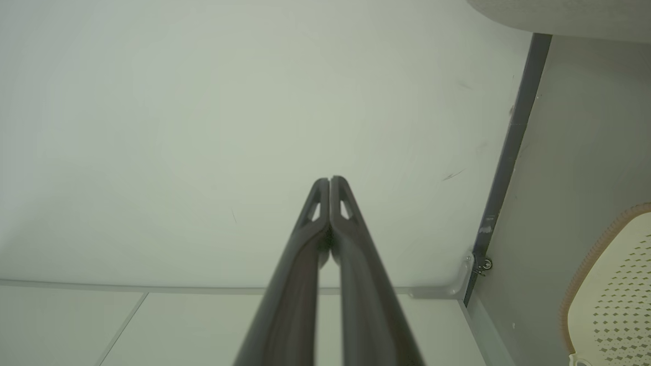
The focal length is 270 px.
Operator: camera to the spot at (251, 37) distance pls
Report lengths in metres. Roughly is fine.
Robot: around 0.68 m
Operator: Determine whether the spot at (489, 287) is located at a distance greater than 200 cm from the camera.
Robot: no
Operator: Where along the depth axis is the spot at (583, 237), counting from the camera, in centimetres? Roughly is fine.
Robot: around 63 cm
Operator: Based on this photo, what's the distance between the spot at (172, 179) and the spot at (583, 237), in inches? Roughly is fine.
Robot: around 44 in
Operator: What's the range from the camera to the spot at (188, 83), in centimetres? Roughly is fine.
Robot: around 72 cm
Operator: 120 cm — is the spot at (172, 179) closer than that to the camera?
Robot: yes
